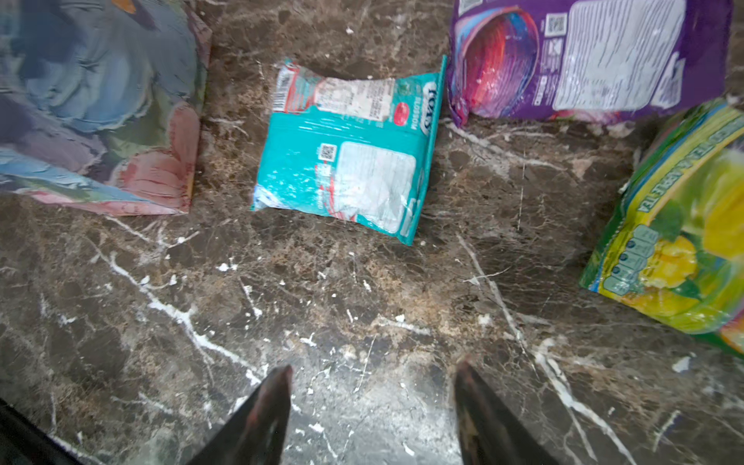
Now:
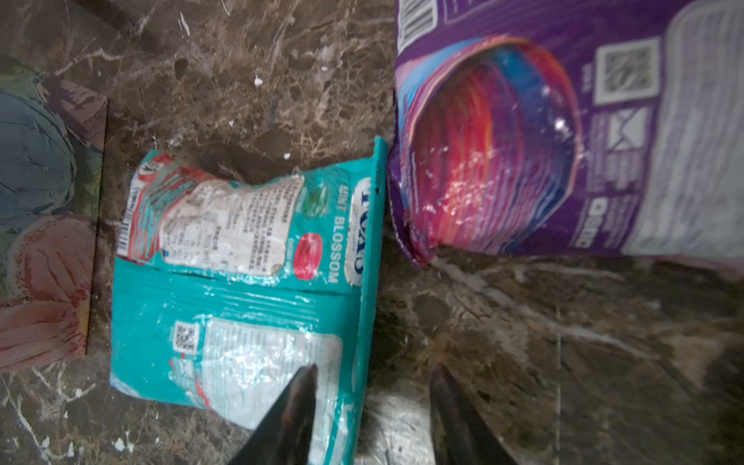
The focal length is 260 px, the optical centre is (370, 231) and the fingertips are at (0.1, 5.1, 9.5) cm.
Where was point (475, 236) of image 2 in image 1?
[491, 98]
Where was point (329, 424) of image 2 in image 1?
[402, 208]
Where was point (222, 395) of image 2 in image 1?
[346, 186]
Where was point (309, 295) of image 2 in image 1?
[402, 133]
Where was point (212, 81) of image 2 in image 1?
[312, 27]
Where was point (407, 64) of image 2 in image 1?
[465, 18]
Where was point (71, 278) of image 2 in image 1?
[187, 153]
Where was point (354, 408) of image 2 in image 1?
[417, 200]
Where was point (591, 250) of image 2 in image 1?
[540, 108]
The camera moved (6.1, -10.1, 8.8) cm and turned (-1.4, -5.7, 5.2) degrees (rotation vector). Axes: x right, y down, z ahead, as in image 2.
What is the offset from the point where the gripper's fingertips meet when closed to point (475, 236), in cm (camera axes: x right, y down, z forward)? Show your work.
Same point in image 1: (491, 98)
Lens distortion: small, but non-square pixels can throw off triangulation
Depth ≈ 8.2 cm
Right of the camera = (x - centre x) · depth / focal length = (475 - 370) · 8.2 / 260 = 3.3 cm
Down from the camera = (y - centre y) · depth / focal length = (236 - 231) · 8.2 / 260 = 0.2 cm
Offset = (right, down, depth) - fingertips = (3.3, 0.2, 8.2) - (0.1, 5.1, 9.5) = (3.2, -4.9, -1.3) cm
Between the fingers? no
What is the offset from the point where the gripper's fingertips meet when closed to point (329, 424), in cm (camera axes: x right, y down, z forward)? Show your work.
Same point in image 1: (402, 208)
Lens distortion: small
Without the rotation = (402, 208) rotated by (1.4, 5.7, -5.2) degrees = (426, 197)
Parallax in y = 197 - 424 = -227 px
Pixels from centre = 197 - 231 = -34 px
Depth = (focal length · move down - pixels from centre · move ahead) / parallax = (260 · (-10.1) - (-34) · 8.8) / (-227) = (-2626 - (-299.2)) / (-227) = -2326.8 / (-227) = 10.3 cm
Right of the camera ≈ -1.6 cm
Down from the camera ≈ 7.1 cm
Offset = (right, down, depth) - fingertips = (-1.6, 7.1, 10.3) - (0.1, 5.1, 9.5) = (-1.7, 2.0, 0.8) cm
Between the fingers? no
